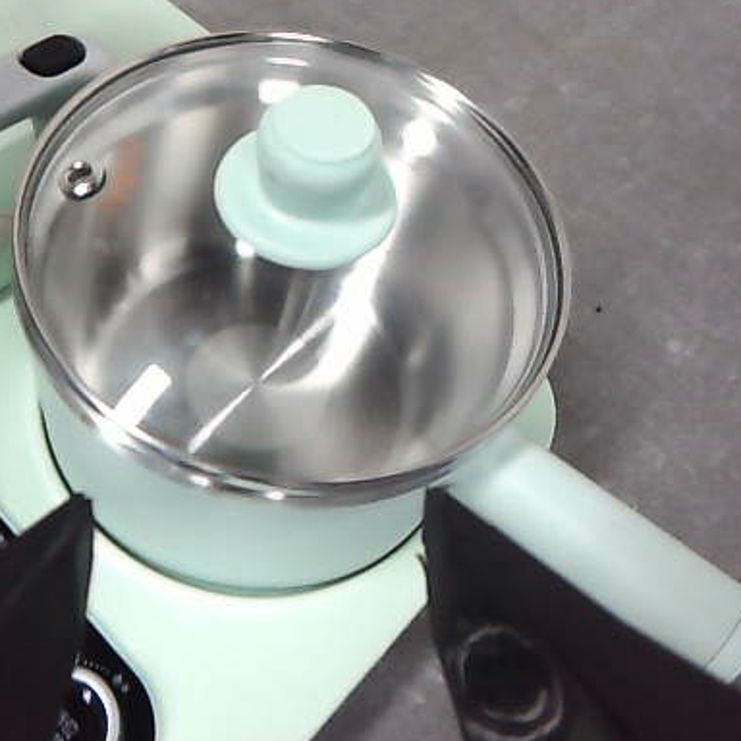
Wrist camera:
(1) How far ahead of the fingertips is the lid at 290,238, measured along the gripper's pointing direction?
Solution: Along where the gripper points, the separation between its tips and the lid at 290,238 is 10.9cm.
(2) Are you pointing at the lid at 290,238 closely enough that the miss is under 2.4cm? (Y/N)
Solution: Y.
